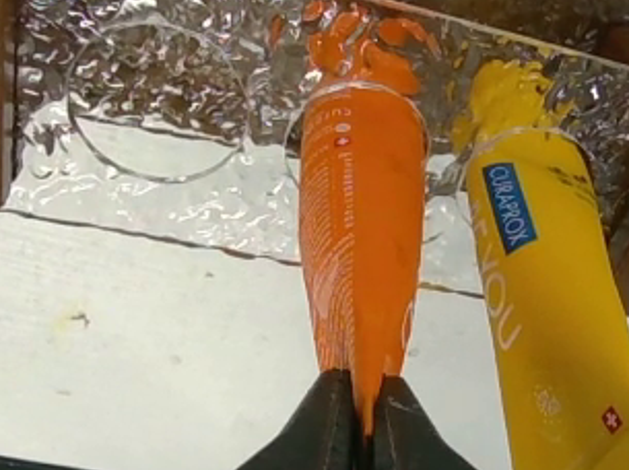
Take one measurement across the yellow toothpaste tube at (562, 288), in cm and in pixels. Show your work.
True size ~ 2.6 cm
Edge pixels: (487, 301), (614, 280)
Apparent size = sqrt((614 - 487)**2 + (301 - 280)**2) = 129 px
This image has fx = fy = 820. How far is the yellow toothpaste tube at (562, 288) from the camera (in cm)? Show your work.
Depth = focal length * true size / apparent size = 820 * 2.6 / 129 = 16.5 cm
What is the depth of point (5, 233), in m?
0.315
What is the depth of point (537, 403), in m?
0.154
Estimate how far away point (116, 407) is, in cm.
38.7
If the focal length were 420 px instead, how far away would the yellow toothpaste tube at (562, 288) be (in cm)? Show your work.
Depth = focal length * true size / apparent size = 420 * 2.6 / 129 = 8.5 cm
